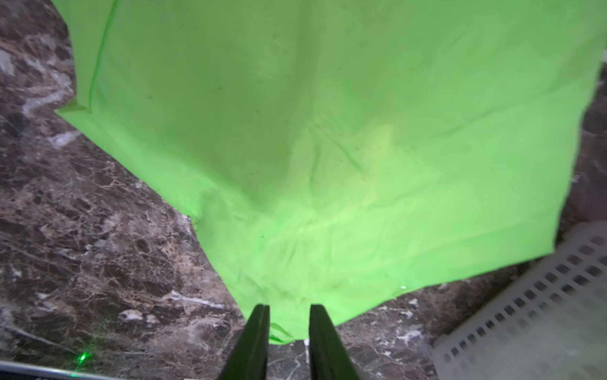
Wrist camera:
the depth at the point at (x=251, y=237) (millimeters)? Number only.

138

Tell me the distance from the viewpoint to the point at (x=56, y=225). (Unit: millimeters) Number only.

131

At what distance from the camera does the point at (x=366, y=271) appear (millimeters)? Number only.

164

Tell me the distance between the camera and the point at (x=555, y=90). (Unit: millimeters) Number only.

123

please estimate depth for the point at (x=68, y=113)
(Unit: millimeters) Number only.

105

is the point at (x=425, y=327) closer than 170 mm to the camera

no

Compute the norm of the vector from the point at (x=251, y=237) to the point at (x=325, y=359). (Unit: millimeters) Number only.

82

Please report the distance between the lens and the point at (x=325, y=359). (Unit: millimeters) Number only.

69

